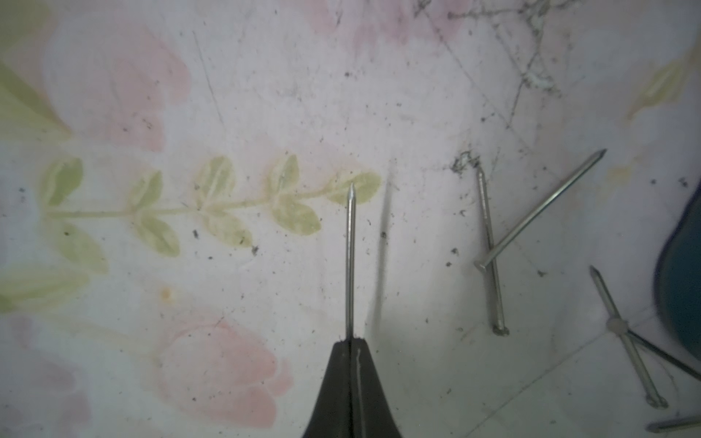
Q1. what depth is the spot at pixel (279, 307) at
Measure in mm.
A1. 120 mm.

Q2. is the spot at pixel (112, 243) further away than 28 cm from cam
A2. No.

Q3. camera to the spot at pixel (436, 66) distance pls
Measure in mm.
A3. 107 mm.

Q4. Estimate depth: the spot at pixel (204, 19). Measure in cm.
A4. 10.6 cm.

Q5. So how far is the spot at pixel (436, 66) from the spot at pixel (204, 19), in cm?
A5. 10.2 cm.

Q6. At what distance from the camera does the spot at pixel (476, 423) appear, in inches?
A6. 5.0 in.

